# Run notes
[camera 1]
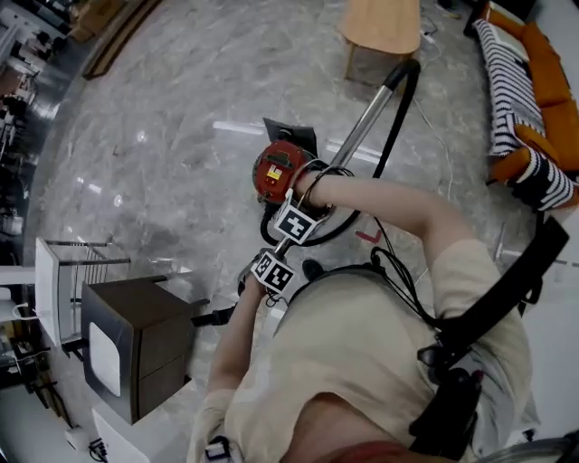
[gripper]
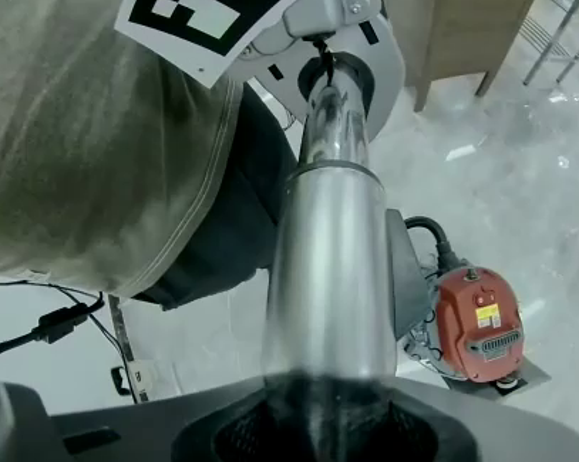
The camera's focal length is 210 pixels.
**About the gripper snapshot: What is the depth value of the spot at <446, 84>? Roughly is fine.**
Approx. 92 centimetres.

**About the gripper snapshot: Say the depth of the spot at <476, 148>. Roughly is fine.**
Approx. 80 centimetres.

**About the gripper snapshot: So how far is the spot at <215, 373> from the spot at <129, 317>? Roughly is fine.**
Approx. 82 centimetres.

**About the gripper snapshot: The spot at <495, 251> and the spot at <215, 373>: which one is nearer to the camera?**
The spot at <495, 251>.

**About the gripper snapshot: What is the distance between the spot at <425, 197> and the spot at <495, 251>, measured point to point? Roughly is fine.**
Approx. 40 centimetres.

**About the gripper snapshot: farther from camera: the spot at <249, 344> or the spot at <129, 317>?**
The spot at <129, 317>.

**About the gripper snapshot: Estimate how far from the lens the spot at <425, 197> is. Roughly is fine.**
Approx. 84 centimetres.

